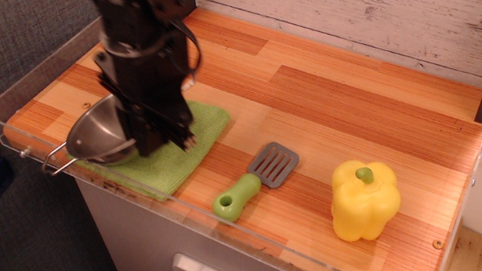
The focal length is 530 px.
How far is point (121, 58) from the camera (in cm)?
34.7
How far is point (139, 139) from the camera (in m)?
0.393
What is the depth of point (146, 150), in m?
0.397
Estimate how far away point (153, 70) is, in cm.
35.6
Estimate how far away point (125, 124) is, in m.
0.396
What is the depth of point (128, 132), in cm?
40.2
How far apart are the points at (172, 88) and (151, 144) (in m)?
0.047
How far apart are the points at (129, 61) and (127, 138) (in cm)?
8.9
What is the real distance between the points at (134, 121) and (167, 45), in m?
0.065
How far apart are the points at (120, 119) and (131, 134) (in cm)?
1.6
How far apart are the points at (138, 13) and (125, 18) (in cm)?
1.1
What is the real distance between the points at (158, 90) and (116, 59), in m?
0.036
